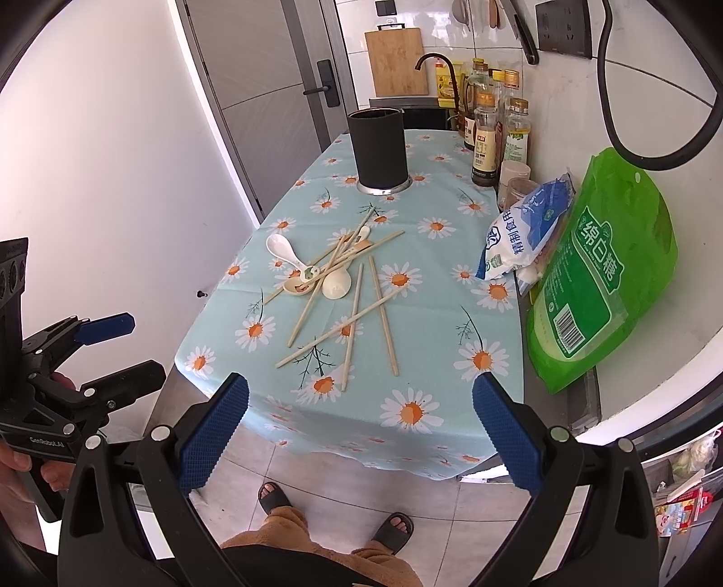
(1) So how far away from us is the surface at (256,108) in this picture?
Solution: About 1259mm
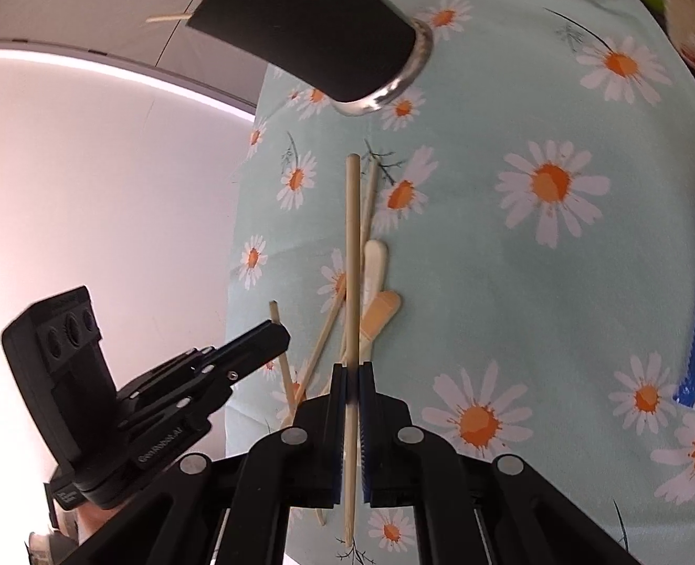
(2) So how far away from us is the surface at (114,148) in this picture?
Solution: About 1071mm
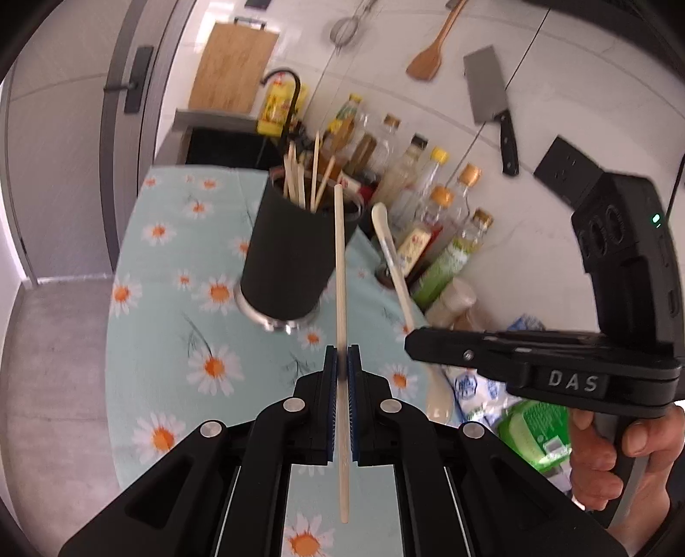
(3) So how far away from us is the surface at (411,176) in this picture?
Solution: About 491mm
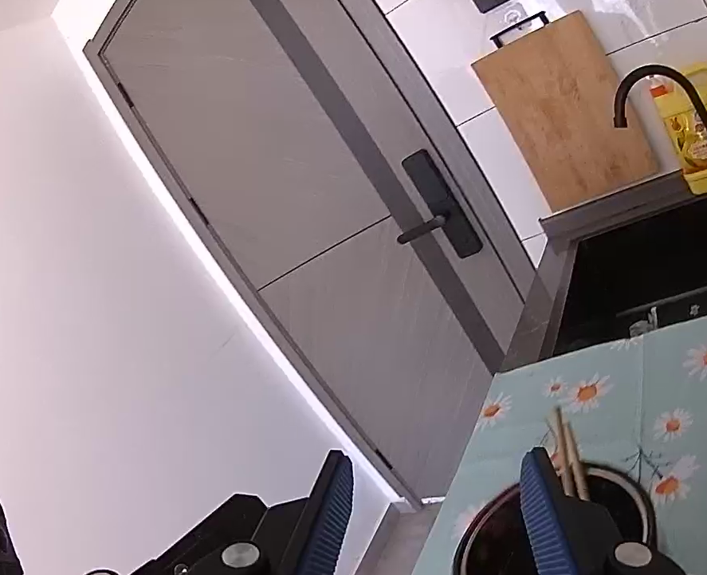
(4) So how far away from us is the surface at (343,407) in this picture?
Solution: About 1706mm
